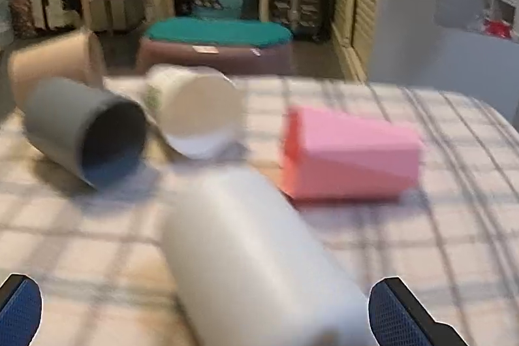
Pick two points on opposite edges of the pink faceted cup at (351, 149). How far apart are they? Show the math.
Physical size: about 6.1 cm
Edges: (346, 202), (355, 115)
Size in pixels = sqrt((355 - 346)^2 + (202 - 115)^2) = 87 px
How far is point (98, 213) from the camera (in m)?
0.28
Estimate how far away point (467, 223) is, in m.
0.25
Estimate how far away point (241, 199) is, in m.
0.18
